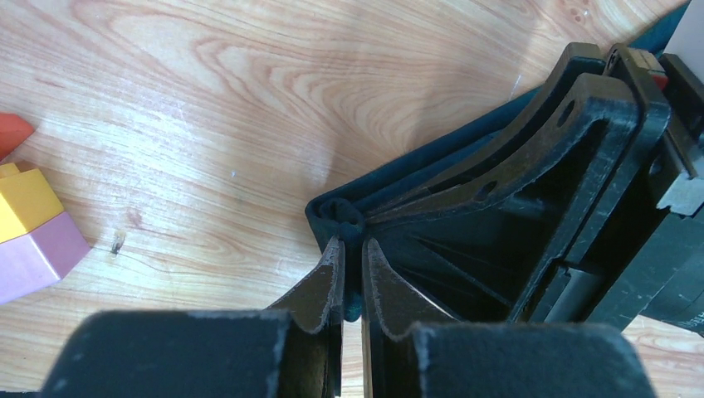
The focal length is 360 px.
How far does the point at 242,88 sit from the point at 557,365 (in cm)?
16.0

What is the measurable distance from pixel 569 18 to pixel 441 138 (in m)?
0.111

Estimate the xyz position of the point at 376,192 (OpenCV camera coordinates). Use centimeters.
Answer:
(0.9, -0.5, 18.6)

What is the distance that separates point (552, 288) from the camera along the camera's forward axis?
0.110m

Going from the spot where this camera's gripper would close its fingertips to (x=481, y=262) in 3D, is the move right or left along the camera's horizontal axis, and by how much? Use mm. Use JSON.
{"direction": "right", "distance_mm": 49}

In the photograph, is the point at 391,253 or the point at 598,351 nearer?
the point at 598,351

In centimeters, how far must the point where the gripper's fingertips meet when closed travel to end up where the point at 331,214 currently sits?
2.5

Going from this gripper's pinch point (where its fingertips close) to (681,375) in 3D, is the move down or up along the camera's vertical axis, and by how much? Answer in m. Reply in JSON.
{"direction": "down", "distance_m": 0.160}

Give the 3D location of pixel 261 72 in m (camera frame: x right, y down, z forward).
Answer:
(-0.044, -0.058, 0.161)

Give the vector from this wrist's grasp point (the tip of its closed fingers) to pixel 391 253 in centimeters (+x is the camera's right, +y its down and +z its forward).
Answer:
(1.6, 0.5, 1.0)

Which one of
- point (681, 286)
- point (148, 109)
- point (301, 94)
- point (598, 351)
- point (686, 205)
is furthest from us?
point (301, 94)

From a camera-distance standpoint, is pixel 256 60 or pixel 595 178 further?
pixel 256 60

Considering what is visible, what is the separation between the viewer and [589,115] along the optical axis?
0.081 meters

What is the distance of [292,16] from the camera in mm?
160

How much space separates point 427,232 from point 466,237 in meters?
0.016

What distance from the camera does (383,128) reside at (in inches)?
7.40

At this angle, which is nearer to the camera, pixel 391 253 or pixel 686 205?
pixel 686 205

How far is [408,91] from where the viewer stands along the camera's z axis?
0.617 ft

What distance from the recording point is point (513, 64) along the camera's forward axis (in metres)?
0.206

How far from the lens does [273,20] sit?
0.518 feet

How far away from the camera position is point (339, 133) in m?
0.181

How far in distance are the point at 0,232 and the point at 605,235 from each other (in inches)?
7.38

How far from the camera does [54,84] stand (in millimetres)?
137

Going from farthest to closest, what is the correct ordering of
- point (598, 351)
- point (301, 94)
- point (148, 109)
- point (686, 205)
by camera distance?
point (301, 94) > point (148, 109) > point (686, 205) > point (598, 351)

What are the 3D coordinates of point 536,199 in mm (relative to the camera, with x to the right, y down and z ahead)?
(53, -1, 105)

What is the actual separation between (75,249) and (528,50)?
0.810 ft

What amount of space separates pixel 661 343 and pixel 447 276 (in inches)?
13.01
